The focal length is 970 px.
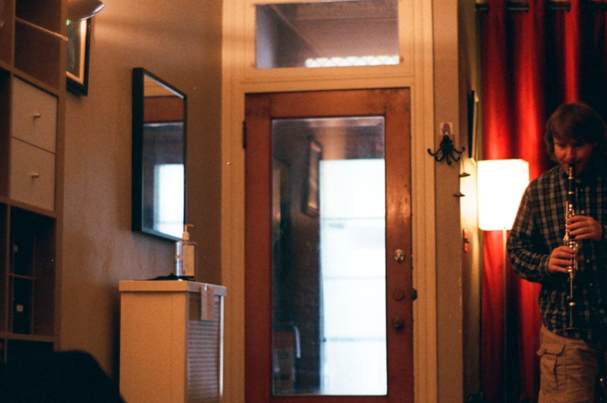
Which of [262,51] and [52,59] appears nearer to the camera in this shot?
[52,59]

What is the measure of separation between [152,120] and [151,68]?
231 millimetres

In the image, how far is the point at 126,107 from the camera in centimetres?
395

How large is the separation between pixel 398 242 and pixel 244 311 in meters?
0.85

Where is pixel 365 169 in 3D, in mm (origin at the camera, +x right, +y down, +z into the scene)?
(316, -164, 4956)

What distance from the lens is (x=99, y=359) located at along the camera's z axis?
3.62m

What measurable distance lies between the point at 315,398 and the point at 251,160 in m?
1.25

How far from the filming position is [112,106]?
3.83 m

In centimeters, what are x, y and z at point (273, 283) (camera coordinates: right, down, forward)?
(-15, 42, 497)

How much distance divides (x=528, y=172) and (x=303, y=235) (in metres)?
1.28

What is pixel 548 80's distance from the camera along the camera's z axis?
556 centimetres

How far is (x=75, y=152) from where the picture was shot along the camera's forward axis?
351 cm

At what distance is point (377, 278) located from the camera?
4875mm

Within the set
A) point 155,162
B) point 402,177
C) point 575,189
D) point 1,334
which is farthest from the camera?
point 402,177

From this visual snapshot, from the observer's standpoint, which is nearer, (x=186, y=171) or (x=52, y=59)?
(x=52, y=59)

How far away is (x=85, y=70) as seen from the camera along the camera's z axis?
355cm

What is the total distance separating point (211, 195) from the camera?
4926 millimetres

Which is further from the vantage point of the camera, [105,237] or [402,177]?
[402,177]

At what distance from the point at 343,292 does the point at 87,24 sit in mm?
1948

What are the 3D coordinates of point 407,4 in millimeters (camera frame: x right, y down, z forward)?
(537, -1012, 4982)

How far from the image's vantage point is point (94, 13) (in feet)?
10.8

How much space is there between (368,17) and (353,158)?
29.9 inches

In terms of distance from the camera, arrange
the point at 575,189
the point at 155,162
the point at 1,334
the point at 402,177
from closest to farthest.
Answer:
the point at 1,334 → the point at 575,189 → the point at 155,162 → the point at 402,177
